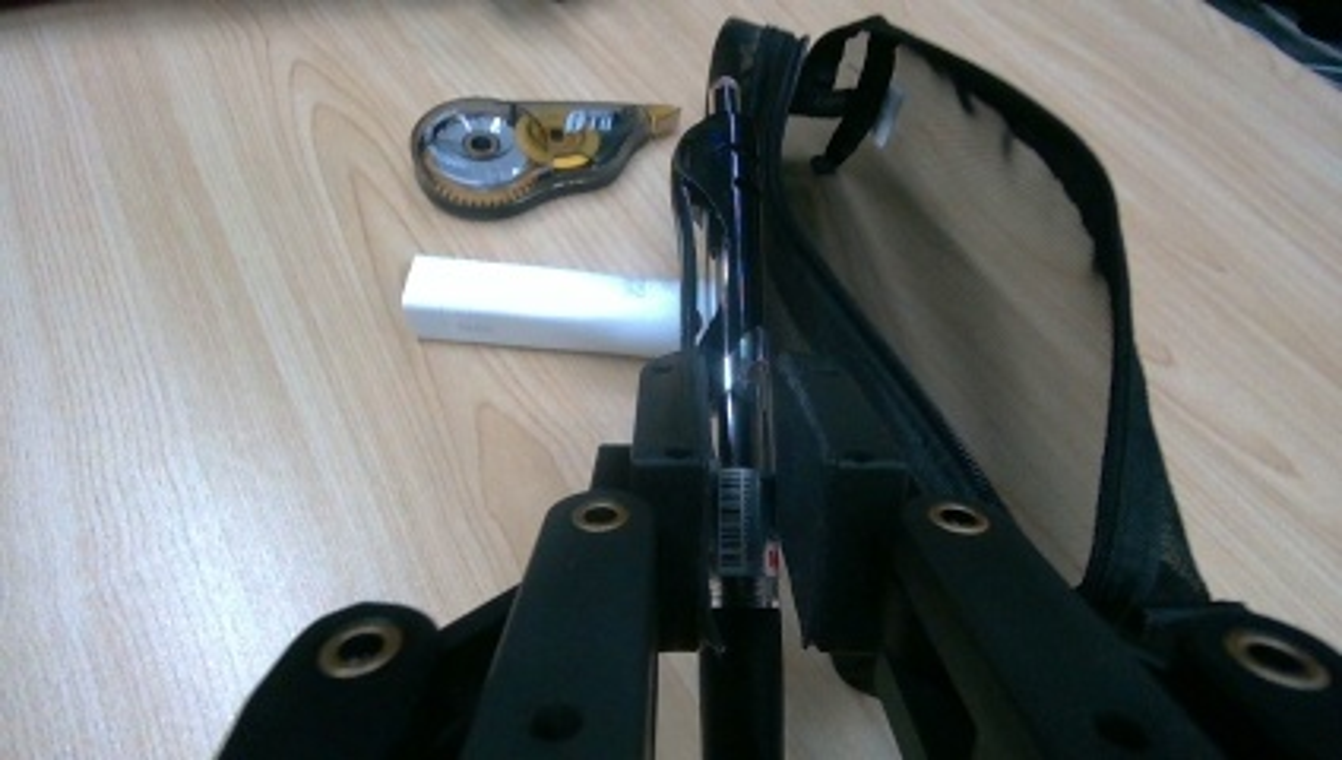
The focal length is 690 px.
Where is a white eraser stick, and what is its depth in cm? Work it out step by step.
Position in the image: (545, 311)
Opposite edges: (537, 351), (546, 266)
Apparent size = √((546 − 537)² + (351 − 266)²) = 85 px
Actual size ≈ 2.6 cm
Distance = focal length × actual size / apparent size = 690 × 2.6 / 85 = 21.1 cm
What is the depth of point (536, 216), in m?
0.25
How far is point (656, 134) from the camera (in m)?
0.27
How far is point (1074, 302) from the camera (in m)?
0.26
